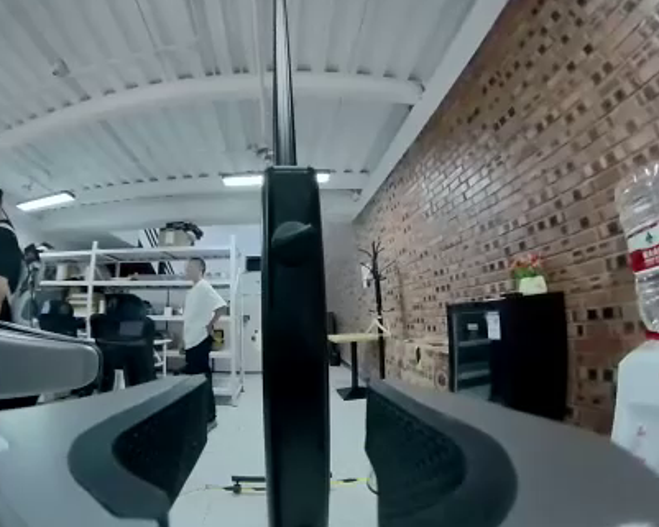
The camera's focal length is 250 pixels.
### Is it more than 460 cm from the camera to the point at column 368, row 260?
no

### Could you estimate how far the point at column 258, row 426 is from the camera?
about 159 cm

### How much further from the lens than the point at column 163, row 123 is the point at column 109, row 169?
about 32 cm

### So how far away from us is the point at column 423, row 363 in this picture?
about 116 cm

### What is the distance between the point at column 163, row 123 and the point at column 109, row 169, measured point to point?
about 101 cm

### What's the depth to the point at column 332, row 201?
about 283 cm

